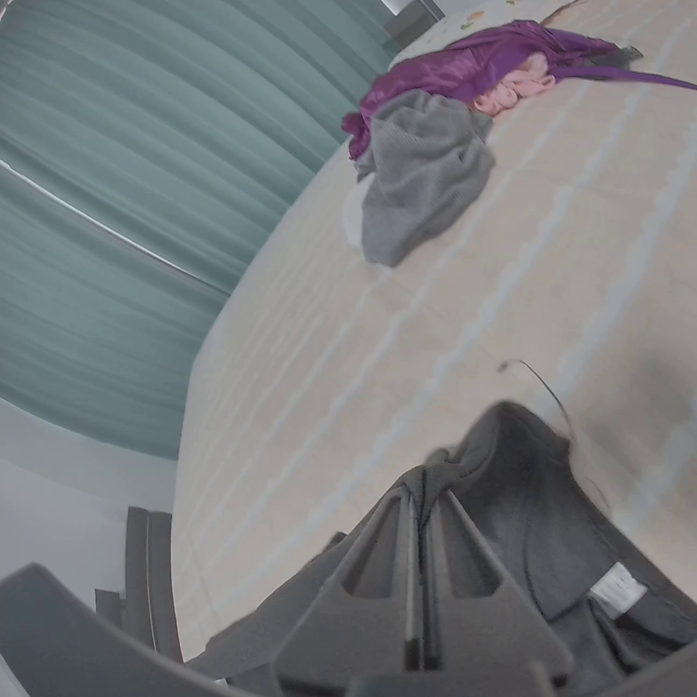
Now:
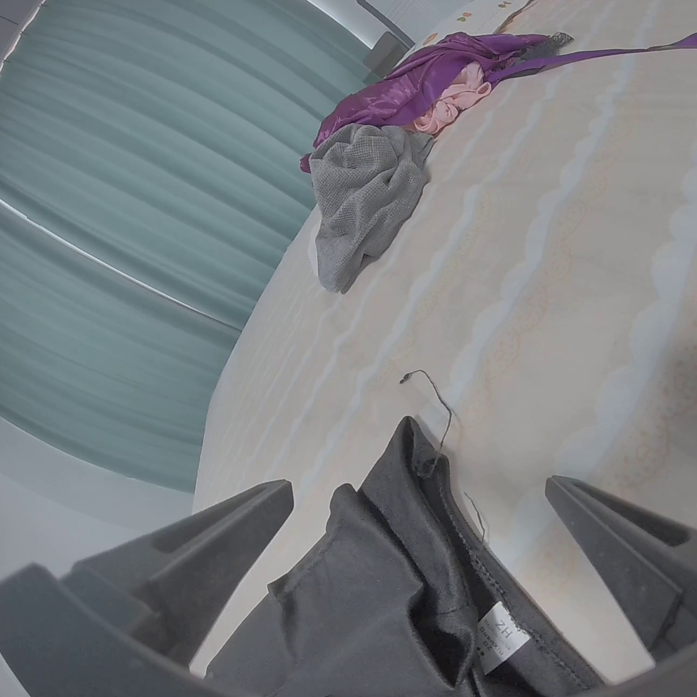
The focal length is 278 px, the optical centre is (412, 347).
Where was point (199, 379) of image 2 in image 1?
[181, 341]
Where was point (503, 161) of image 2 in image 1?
[589, 166]
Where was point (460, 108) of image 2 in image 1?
[521, 95]
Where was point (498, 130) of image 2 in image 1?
[576, 132]
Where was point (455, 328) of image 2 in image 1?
[560, 323]
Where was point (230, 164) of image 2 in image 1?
[233, 116]
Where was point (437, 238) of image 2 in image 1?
[522, 228]
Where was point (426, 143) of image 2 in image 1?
[485, 123]
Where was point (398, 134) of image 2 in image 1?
[463, 109]
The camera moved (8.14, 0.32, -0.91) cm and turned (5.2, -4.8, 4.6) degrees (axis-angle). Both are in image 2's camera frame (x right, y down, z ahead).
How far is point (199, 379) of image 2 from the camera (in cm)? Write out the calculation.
In image 1: (181, 341)
Lens distortion: too large to triangulate
Depth by eye: about 146.4 cm
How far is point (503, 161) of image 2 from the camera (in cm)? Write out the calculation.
In image 1: (589, 166)
Lens distortion: too large to triangulate
Depth by eye: about 20.0 cm
